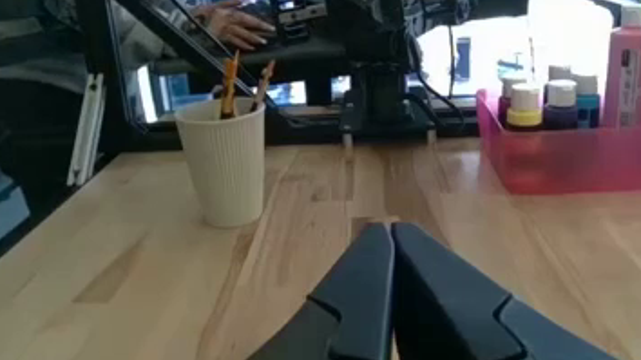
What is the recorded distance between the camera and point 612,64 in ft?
2.062

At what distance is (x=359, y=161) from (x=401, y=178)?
73 mm

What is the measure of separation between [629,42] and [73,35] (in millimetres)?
699

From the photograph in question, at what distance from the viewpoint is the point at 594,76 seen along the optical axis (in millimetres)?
598

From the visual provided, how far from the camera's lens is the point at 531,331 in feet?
0.213

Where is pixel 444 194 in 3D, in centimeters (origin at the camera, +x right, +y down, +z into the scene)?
(12.6, 1.4, 59.1)

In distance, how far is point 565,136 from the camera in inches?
21.39

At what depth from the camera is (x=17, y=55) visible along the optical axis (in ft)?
2.637

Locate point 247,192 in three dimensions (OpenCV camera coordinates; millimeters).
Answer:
(-68, 11, 553)

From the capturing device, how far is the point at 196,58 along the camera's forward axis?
28.94 inches

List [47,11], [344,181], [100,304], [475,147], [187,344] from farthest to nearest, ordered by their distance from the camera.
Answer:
[47,11] > [475,147] > [344,181] > [100,304] > [187,344]

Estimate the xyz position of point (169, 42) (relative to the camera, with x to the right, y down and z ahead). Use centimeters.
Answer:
(-18.7, -17.2, 72.9)

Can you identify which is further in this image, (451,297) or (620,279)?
(620,279)

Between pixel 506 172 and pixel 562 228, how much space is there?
8.8 centimetres

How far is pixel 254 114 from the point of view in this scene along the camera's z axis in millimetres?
523

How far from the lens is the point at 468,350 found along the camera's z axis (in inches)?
2.44

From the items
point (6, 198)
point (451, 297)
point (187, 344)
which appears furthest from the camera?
point (6, 198)

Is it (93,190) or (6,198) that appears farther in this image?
(6,198)

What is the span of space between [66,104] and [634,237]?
0.745 m

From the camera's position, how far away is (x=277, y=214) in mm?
581

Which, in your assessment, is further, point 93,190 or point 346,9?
point 93,190

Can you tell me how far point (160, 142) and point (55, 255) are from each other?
28.2cm

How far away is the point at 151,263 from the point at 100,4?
14.73 inches
